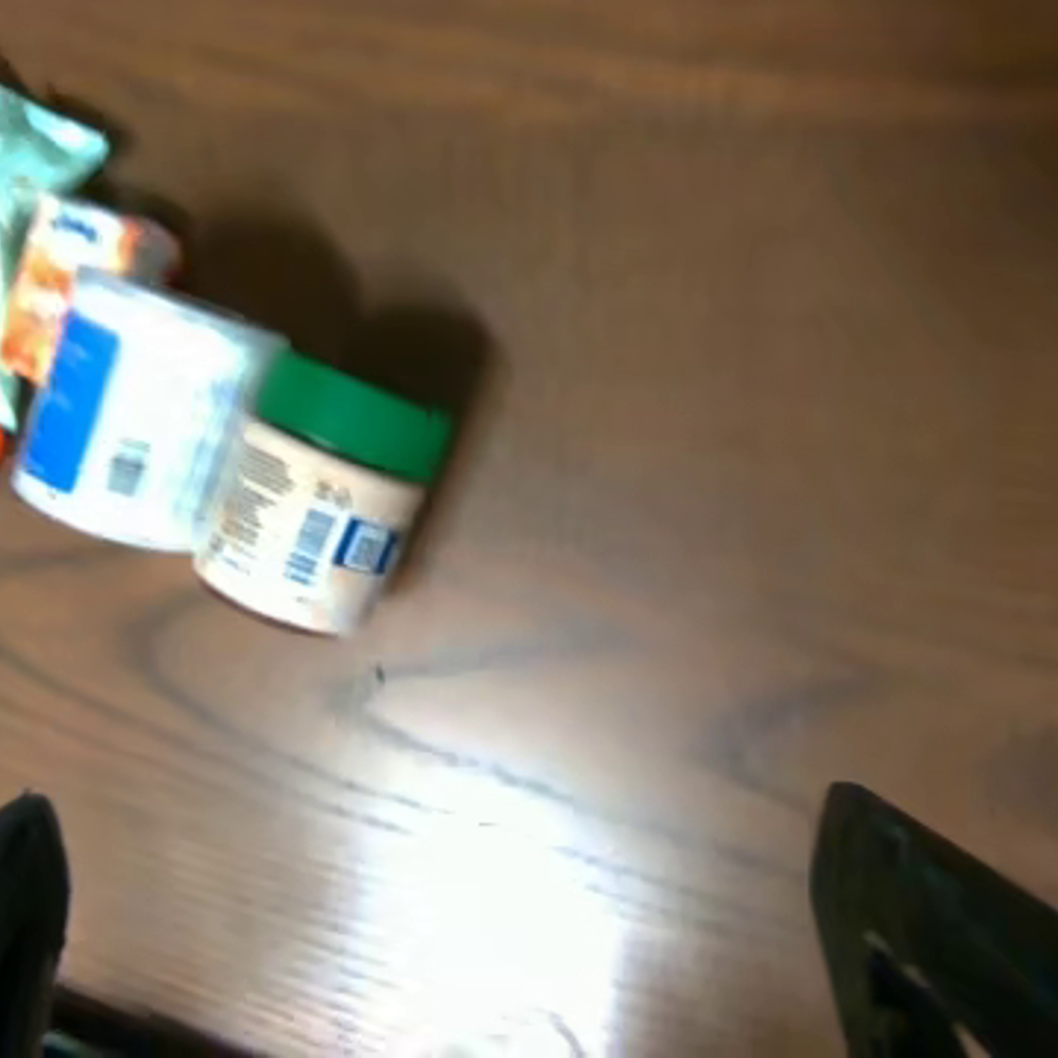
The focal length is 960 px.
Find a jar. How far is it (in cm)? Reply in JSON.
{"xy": [336, 454], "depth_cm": 30.2}
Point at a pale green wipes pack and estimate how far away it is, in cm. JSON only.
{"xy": [4, 151], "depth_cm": 37.9}
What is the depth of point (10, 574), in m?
0.42
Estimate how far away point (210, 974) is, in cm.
39.3
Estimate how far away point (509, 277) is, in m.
0.35
